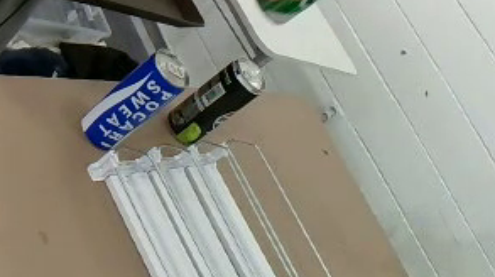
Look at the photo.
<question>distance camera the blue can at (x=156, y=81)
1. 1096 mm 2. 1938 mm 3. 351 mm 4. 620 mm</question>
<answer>4</answer>
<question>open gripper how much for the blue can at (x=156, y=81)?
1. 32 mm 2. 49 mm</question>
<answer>2</answer>
